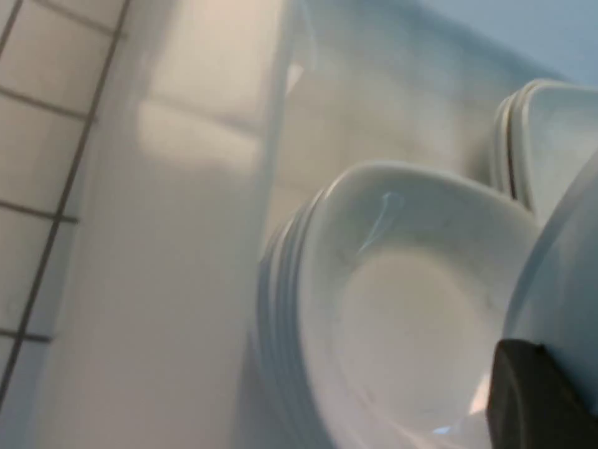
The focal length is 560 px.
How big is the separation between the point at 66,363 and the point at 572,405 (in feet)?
0.54

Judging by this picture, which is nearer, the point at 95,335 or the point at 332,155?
the point at 95,335

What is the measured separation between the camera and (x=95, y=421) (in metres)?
0.19

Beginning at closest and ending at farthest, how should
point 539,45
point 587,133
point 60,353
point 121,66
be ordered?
point 60,353, point 121,66, point 587,133, point 539,45

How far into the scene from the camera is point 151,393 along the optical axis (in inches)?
7.72

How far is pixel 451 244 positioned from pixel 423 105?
4.82 inches

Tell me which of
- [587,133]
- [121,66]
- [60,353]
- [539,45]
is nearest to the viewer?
[60,353]

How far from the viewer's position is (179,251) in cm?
21.7

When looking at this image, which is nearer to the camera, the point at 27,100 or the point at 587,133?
the point at 27,100

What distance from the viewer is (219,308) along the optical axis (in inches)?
8.55

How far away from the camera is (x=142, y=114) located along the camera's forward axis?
0.23 metres

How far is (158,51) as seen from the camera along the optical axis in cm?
24.7

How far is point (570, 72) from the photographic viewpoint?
0.39 m

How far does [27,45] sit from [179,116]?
2.47 inches

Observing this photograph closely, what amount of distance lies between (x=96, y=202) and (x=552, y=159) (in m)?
0.21

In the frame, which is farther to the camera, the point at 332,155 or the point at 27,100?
the point at 332,155

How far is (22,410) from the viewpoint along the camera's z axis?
0.614 ft

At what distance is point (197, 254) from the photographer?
0.721 feet

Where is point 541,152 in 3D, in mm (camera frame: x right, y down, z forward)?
(122, -36, 278)

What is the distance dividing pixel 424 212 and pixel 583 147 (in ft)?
0.46

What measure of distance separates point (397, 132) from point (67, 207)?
0.17m

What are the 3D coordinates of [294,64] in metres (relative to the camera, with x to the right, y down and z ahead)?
(-0.002, -0.082, 0.291)

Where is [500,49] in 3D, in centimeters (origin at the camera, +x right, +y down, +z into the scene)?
(13.2, -11.5, 36.6)
